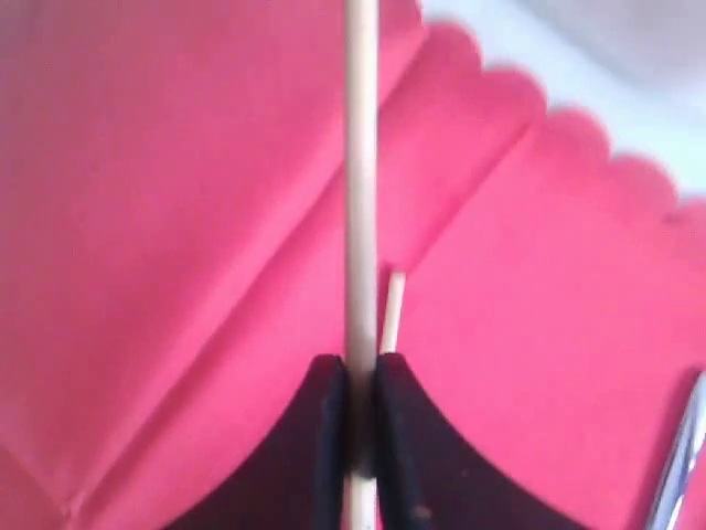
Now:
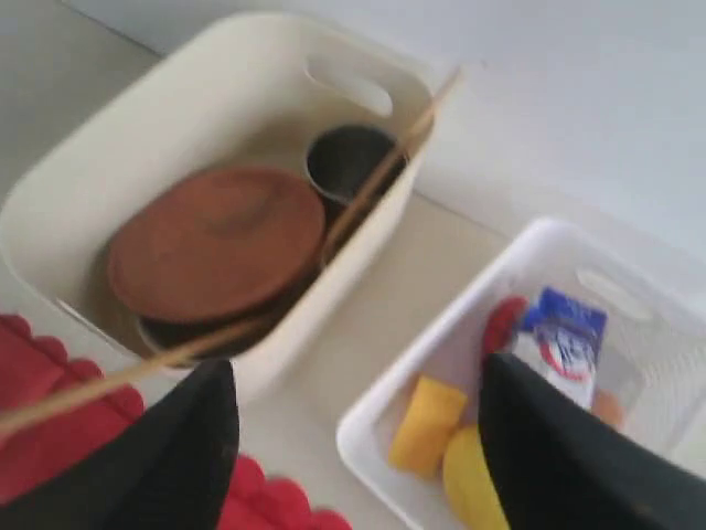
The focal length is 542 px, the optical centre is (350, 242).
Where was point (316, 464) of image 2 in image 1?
out of view
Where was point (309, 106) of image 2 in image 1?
out of view
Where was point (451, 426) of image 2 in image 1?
out of view
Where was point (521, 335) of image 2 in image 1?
out of view
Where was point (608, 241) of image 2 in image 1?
out of view
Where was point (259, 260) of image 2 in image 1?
out of view
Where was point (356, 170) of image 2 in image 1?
out of view
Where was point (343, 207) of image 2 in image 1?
out of view
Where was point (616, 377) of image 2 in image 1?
out of view
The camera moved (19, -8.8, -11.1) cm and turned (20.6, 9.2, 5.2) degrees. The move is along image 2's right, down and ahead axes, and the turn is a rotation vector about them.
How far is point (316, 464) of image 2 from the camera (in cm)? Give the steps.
Same point in image 1: out of view, so can't triangulate
Estimated depth ≈ 37.3 cm
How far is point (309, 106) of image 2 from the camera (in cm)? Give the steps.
Same point in image 1: out of view, so can't triangulate
Estimated depth ≈ 44.2 cm
